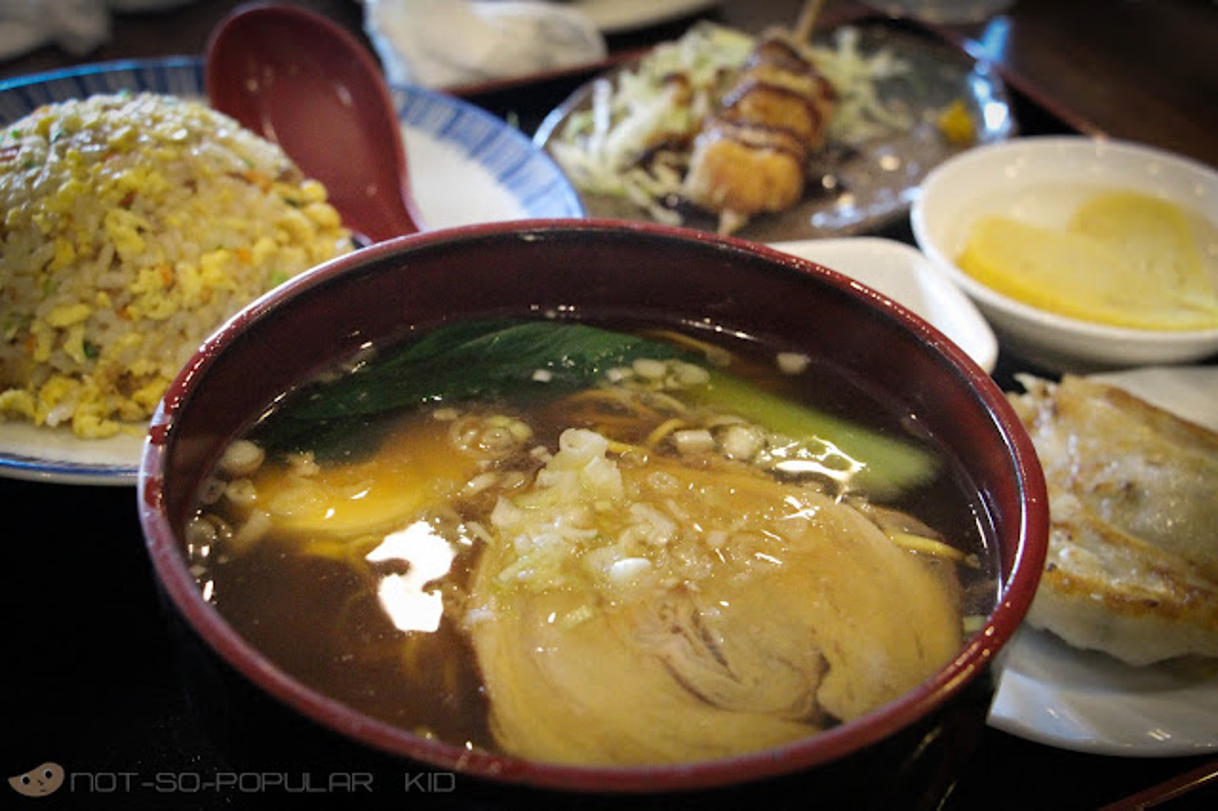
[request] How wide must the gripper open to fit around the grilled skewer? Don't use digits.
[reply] Three centimetres
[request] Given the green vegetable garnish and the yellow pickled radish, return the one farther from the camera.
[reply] The yellow pickled radish
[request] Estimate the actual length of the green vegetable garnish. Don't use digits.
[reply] Twelve centimetres
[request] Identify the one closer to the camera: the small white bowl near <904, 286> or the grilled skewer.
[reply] The small white bowl
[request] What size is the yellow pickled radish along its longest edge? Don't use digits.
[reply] Seven centimetres
